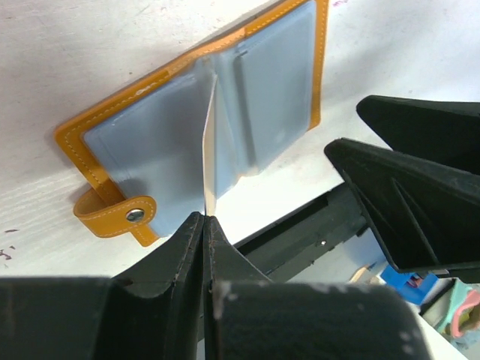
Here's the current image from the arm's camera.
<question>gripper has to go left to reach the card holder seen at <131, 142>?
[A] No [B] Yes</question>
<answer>[B] Yes</answer>
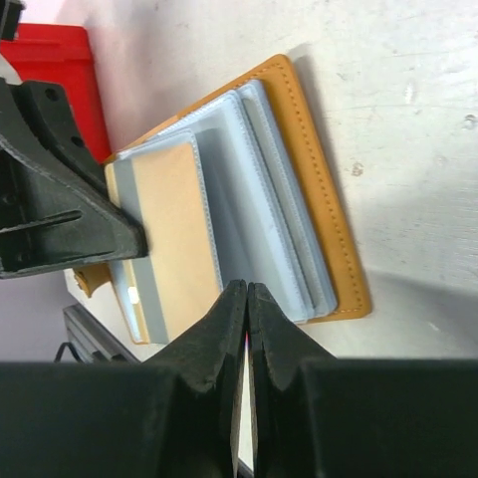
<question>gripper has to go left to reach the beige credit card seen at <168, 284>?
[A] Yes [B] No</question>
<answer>[A] Yes</answer>
